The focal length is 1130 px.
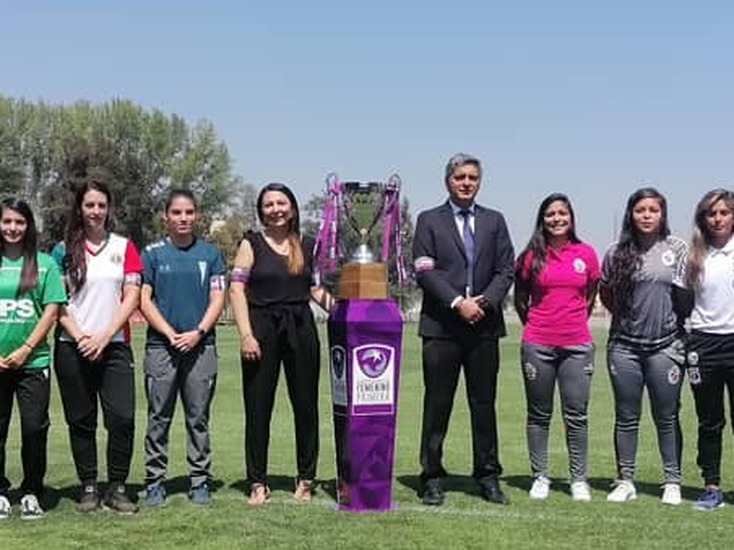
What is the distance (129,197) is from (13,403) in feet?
159

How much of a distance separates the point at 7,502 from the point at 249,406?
4.87 feet

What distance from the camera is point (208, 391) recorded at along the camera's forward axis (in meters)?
6.85

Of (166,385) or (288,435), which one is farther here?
(288,435)

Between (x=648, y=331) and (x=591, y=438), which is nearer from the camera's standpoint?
(x=648, y=331)

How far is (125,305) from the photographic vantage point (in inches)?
260

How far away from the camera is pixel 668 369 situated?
684 cm

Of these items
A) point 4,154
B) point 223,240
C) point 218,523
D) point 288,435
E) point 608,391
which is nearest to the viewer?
point 218,523

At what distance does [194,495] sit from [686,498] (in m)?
3.09

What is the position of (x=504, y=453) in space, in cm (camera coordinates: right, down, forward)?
(118, 154, 973)

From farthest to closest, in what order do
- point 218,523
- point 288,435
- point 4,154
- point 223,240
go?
point 223,240 > point 4,154 > point 288,435 > point 218,523

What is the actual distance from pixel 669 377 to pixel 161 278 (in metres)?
3.14

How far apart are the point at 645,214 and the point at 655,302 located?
1.81 ft

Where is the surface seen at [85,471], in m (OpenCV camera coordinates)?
(-1.62, 1.13, 6.51)

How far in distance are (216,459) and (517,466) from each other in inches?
93.4

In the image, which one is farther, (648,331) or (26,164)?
(26,164)

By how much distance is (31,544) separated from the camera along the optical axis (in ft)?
18.6

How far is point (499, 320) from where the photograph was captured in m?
7.03

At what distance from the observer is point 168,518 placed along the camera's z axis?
6210 mm

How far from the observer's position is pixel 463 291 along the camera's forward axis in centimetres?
691

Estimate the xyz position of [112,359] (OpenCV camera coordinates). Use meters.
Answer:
(-1.49, 0.50, 6.66)

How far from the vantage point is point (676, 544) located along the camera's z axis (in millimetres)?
5648

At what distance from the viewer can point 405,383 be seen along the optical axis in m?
16.7
